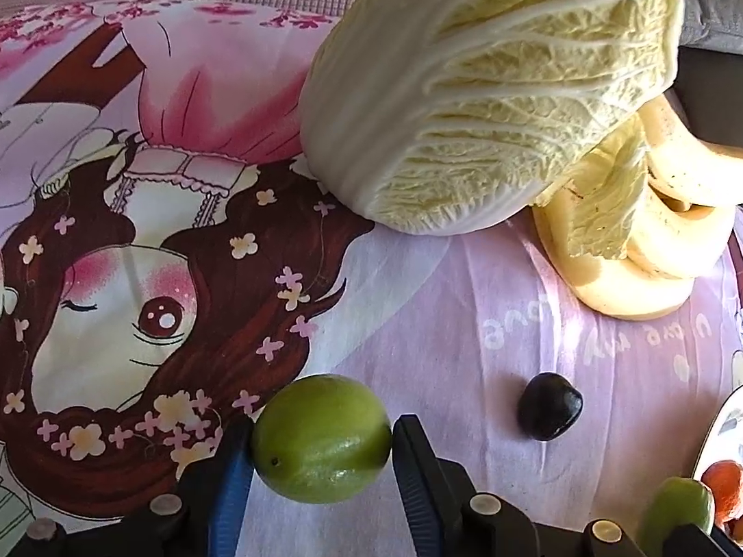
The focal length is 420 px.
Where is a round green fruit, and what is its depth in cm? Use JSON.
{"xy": [320, 442], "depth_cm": 10.5}
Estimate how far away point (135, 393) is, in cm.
16.1
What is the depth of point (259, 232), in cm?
19.1
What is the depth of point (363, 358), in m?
0.176
